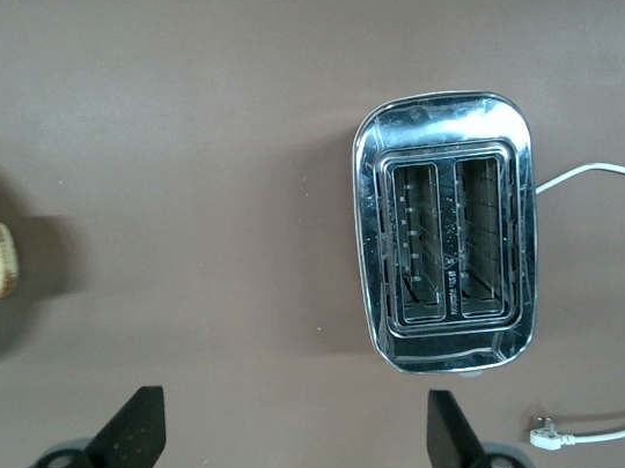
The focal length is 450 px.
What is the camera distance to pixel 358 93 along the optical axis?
1.784 ft

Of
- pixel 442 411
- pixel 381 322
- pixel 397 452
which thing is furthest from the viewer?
pixel 397 452

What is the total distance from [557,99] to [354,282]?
1.101 feet

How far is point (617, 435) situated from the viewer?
590mm

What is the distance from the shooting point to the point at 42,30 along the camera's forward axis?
55.5 centimetres

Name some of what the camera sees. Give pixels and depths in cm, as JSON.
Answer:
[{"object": "toaster", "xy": [448, 247], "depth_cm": 38.6}]

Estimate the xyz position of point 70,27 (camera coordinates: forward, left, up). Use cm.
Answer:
(55.3, 29.5, 25.2)

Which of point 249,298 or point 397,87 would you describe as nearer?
point 397,87

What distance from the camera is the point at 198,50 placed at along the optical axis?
547mm

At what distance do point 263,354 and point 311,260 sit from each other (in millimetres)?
146

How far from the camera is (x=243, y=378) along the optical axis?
2.014 ft

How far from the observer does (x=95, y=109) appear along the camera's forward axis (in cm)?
56.6

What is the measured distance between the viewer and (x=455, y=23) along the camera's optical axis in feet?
1.719

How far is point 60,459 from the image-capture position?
0.109 metres

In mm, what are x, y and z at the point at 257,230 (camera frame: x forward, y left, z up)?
(579, 70, 4)

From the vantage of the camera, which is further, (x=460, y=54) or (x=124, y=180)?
(x=124, y=180)

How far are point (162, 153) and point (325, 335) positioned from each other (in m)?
0.316

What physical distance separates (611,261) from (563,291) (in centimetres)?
7.2
